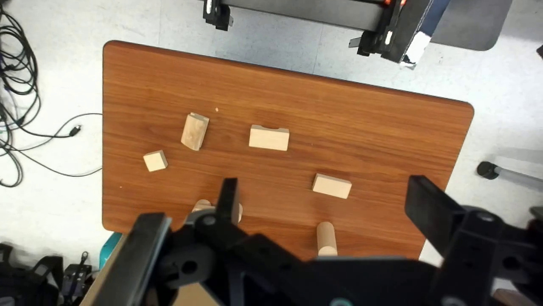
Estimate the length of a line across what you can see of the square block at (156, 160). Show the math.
True size ≈ 3.6 cm
Edges: (146, 164), (165, 157)
Size in the image = √((165 − 146)² + (164 − 157)²) = 20 px
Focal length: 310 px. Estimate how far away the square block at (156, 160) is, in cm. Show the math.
Depth = focal length × true size / size in the image = 310 × 3.6 / 20 = 55.8 cm
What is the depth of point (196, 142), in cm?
49.8
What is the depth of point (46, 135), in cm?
133.1
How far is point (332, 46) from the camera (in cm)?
119.5
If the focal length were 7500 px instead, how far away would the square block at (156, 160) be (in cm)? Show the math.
Depth = focal length × true size / size in the image = 7500 × 3.6 / 20 = 1350.0 cm
